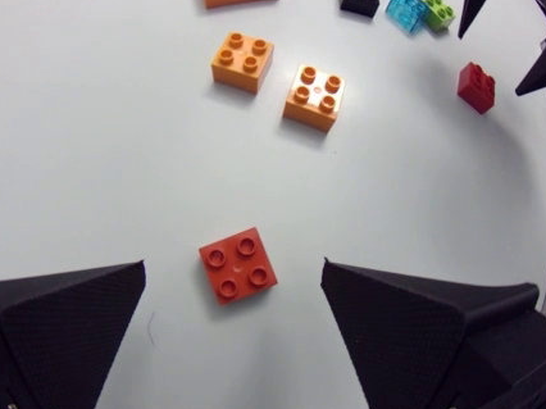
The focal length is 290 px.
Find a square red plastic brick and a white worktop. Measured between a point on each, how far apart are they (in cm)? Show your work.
Square red plastic brick: at (239, 263), depth ≈ 14.2 cm
White worktop: at (27, 151), depth ≈ 18.2 cm
Difference in the image plane ≈ 17.3 cm
Depth difference = 18.2 - 14.2 = 4.0 cm
Total distance = √(difference in the image plane² + depth difference²) = √(17.3² + 4.0²) = 17.8 cm
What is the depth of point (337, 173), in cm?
16.8
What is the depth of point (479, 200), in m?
0.159
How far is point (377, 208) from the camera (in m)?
0.162
